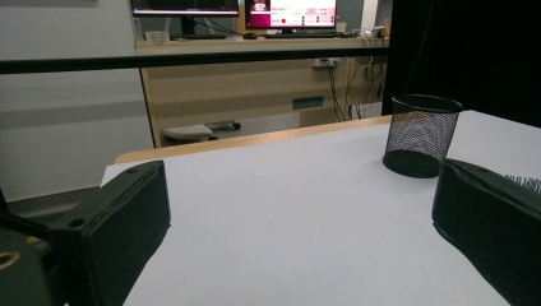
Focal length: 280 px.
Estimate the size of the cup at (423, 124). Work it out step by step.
Real size ≈ 12.0 cm
Opposite edges: (416, 176), (427, 96)
Apparent size = sqrt((427 - 416)^2 + (176 - 96)^2) = 81 px
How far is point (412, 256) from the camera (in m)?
0.251
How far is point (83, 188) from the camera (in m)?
1.390
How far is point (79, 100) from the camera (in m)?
1.236
